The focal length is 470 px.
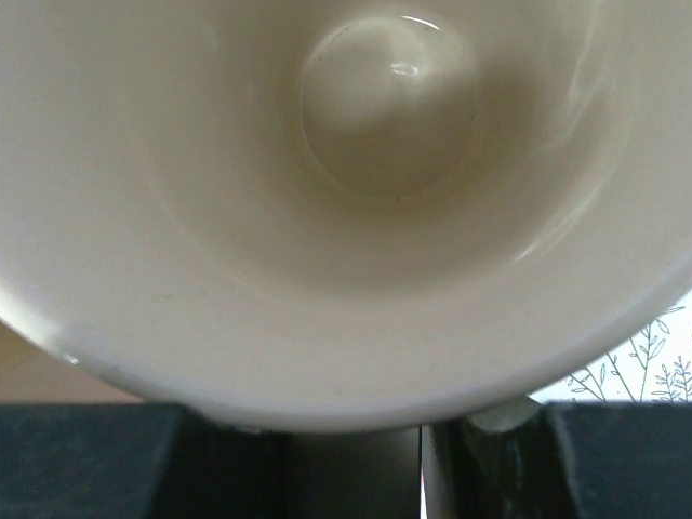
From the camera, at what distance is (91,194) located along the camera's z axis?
0.223 ft

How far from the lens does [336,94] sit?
6.83 inches

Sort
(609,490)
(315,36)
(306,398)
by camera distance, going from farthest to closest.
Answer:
(315,36)
(306,398)
(609,490)

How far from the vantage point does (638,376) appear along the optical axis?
7.12 inches

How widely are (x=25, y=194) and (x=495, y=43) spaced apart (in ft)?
0.462

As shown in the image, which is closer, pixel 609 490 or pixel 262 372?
pixel 609 490

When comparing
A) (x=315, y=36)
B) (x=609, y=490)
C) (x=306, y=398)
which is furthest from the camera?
(x=315, y=36)

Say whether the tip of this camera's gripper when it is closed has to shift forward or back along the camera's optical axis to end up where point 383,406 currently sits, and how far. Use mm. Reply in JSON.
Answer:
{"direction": "back", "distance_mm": 99}

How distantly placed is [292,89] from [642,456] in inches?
6.30

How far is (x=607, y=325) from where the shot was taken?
44 millimetres

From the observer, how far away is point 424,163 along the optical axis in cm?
17.2

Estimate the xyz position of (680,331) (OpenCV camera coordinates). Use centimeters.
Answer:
(13.5, 2.9, 17.5)

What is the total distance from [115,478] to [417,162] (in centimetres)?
15.5

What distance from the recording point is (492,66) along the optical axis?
155 millimetres

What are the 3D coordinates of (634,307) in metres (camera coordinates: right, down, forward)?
(0.028, 0.005, 0.043)

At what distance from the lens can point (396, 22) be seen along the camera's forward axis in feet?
0.541

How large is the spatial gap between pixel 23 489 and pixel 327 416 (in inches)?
1.02

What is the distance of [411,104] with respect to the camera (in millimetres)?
172

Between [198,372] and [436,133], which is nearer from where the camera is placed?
[198,372]

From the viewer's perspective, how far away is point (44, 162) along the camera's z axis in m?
0.064

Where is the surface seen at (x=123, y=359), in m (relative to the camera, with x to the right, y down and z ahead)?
(-0.023, 0.010, 0.051)

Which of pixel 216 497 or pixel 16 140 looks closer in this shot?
pixel 216 497

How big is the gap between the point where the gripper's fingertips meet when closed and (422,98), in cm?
8.4

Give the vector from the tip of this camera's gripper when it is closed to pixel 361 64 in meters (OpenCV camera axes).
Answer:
(-0.007, -0.091, 0.022)

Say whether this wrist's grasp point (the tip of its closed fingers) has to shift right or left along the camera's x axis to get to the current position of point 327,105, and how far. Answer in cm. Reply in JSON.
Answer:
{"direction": "left", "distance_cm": 2.0}

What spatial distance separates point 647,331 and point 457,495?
16.1 centimetres
